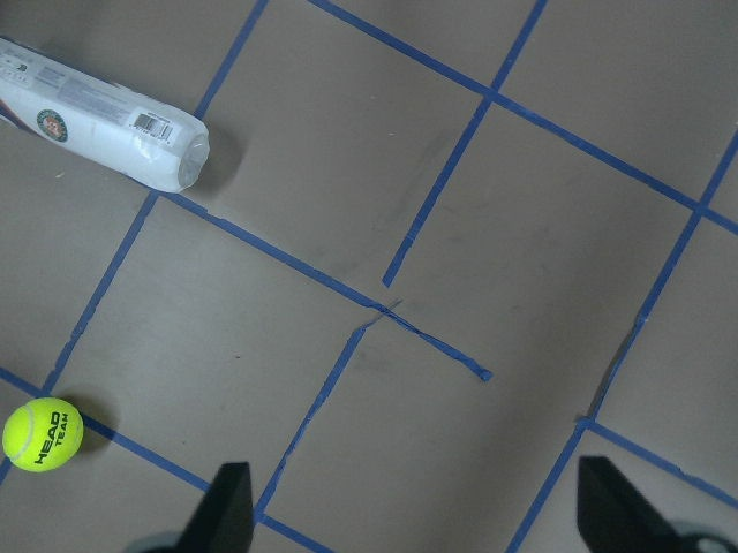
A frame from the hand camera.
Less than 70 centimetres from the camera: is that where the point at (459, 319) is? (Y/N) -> Y
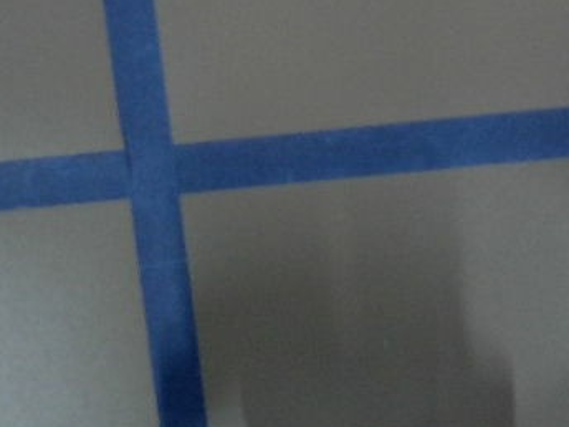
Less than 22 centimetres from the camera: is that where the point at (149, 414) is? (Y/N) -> Y
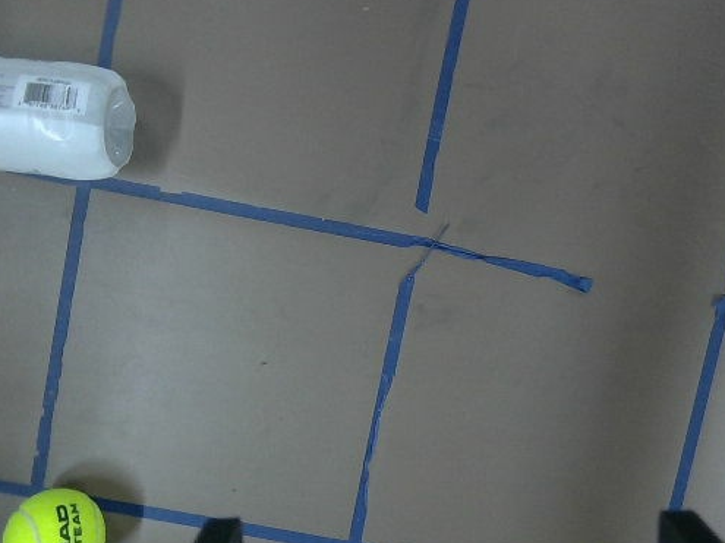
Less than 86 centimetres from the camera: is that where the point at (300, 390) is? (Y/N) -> Y
